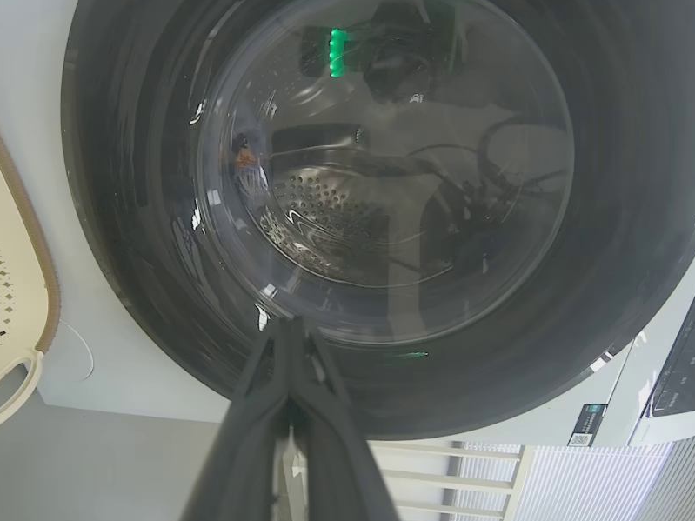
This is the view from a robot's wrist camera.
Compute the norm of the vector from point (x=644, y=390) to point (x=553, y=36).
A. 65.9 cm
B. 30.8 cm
B. 30.8 cm
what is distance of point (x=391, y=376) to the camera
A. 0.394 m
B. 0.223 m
A. 0.394 m
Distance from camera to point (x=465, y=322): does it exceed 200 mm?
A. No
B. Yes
B. Yes
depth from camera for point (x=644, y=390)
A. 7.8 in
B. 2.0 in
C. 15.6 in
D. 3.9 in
C. 15.6 in
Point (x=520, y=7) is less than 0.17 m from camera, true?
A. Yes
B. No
B. No
